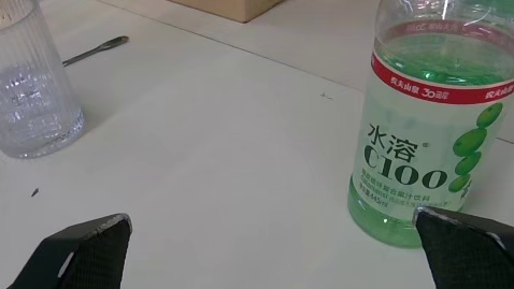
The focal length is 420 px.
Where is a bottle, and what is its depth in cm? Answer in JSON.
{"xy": [463, 15], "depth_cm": 14.9}
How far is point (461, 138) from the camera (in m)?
0.17
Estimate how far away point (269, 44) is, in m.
0.39
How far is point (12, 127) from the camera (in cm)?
28.9
